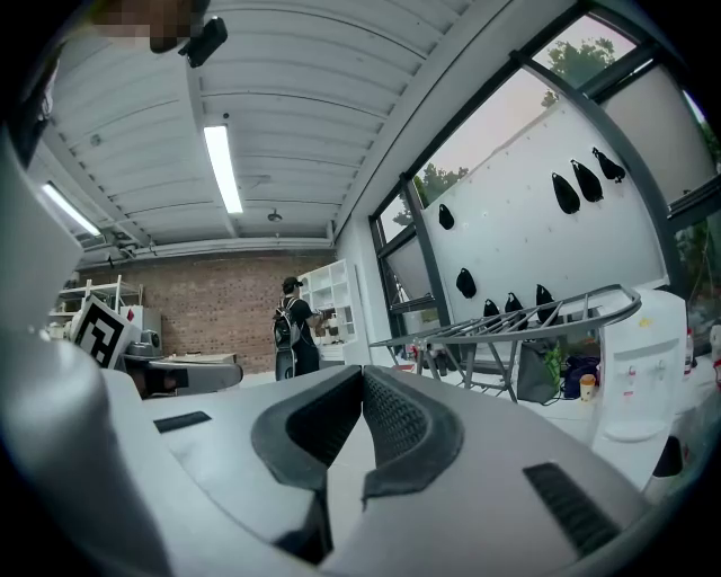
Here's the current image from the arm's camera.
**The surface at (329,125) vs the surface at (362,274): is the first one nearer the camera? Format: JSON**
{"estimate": true}

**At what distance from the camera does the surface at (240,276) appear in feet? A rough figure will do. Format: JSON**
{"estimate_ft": 9}

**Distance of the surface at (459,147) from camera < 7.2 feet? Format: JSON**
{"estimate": true}

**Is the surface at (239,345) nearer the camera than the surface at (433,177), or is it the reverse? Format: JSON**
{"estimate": "surface at (433,177)"}

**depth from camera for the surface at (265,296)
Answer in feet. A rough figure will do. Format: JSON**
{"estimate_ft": 9}

